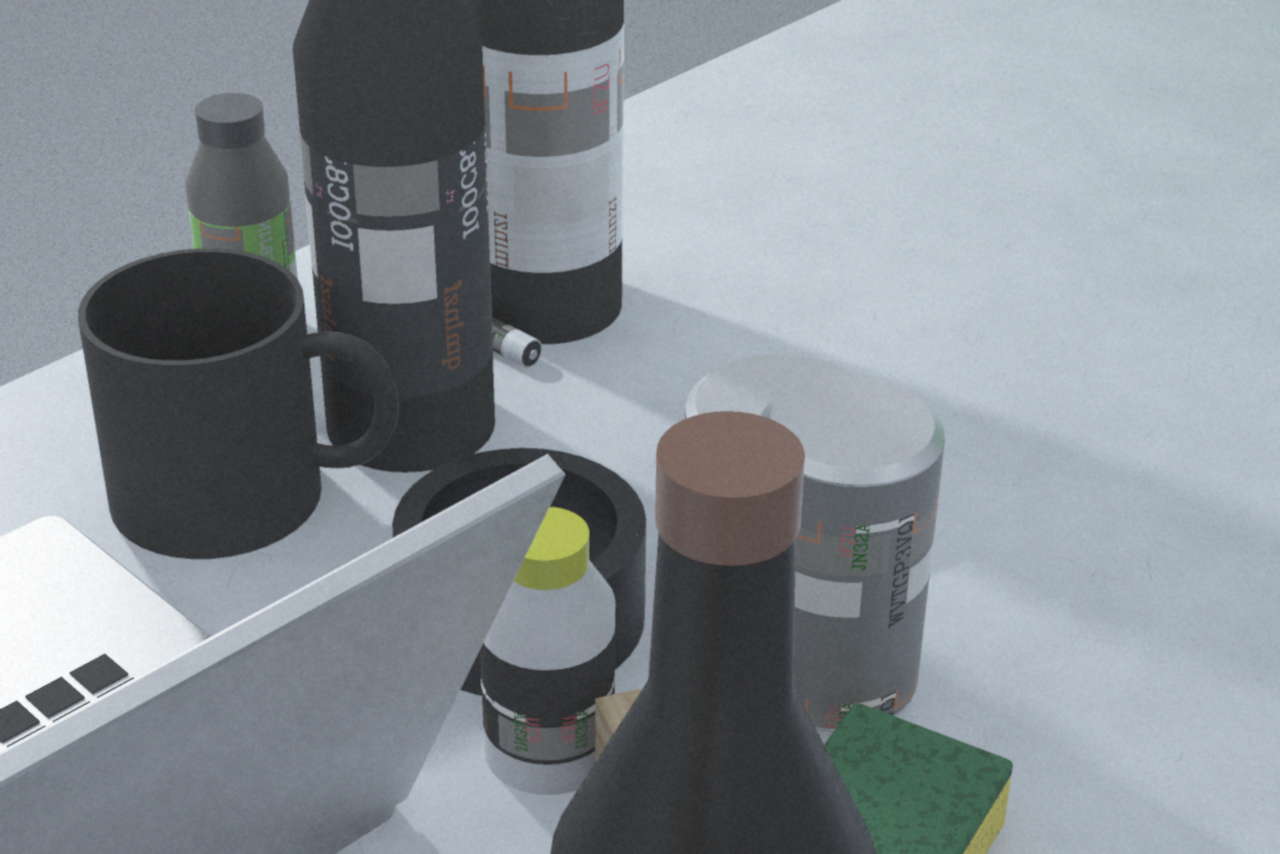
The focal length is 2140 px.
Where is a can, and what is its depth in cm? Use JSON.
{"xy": [861, 540], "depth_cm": 74.6}
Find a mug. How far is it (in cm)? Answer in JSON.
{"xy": [218, 417], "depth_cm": 84.6}
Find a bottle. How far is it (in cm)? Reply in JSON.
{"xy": [548, 663], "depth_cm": 73.8}
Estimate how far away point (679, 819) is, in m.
0.460
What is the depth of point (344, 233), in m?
0.872
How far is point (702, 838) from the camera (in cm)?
45.9
